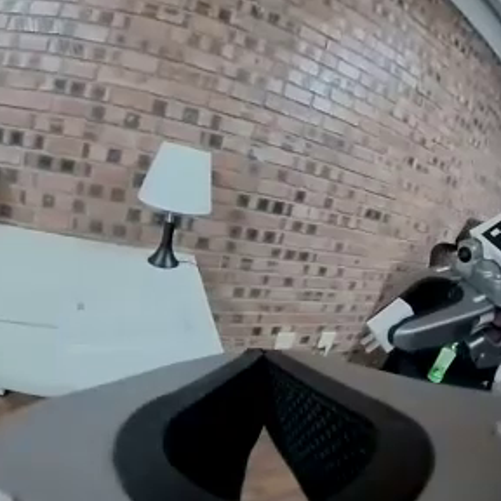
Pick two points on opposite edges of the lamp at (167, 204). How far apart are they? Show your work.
Actual size ≈ 17.1 cm
Edges: (145, 204), (209, 204)
Apparent size = 209 − 145 = 64 px
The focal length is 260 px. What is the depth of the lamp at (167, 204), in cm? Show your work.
Depth = focal length × actual size ÷ apparent size = 260 × 17.1 ÷ 64 = 69.5 cm
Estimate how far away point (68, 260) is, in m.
0.621
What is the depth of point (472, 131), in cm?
127.1
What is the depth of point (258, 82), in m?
0.829
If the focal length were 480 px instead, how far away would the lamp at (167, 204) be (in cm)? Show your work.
Depth = focal length × actual size ÷ apparent size = 480 × 17.1 ÷ 64 = 128.2 cm
